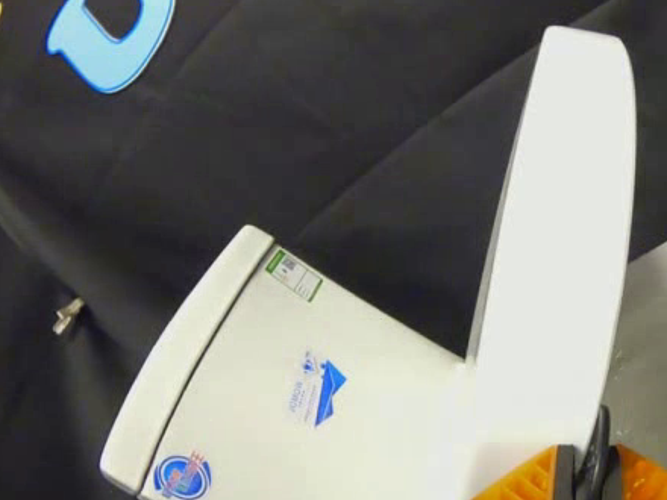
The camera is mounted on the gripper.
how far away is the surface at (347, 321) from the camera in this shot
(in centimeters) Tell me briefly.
From the viewpoint of this photo, the surface at (347, 321) is 59.2 cm away.
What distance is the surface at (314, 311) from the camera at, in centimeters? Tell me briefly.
The distance from the camera to the surface at (314, 311) is 57.8 cm.
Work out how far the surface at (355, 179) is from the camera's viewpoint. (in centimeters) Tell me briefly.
The surface at (355, 179) appears at a camera distance of 87.2 cm.
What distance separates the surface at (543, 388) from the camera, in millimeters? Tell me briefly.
The camera is separated from the surface at (543, 388) by 127 mm.
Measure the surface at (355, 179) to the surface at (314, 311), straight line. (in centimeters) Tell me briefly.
The surface at (314, 311) lies at a distance from the surface at (355, 179) of about 37.2 cm.
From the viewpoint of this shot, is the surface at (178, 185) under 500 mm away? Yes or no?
No
